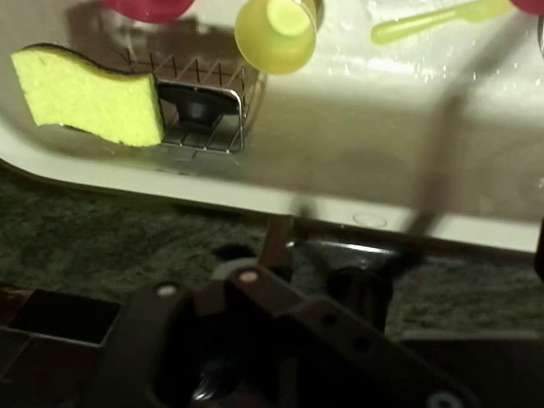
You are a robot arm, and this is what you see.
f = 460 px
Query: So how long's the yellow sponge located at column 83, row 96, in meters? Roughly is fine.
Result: 0.12 meters.
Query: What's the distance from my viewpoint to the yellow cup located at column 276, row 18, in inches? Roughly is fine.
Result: 19 inches.
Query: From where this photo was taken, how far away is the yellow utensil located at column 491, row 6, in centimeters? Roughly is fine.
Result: 45 centimeters.
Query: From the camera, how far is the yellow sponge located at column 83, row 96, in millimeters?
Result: 387 millimeters.
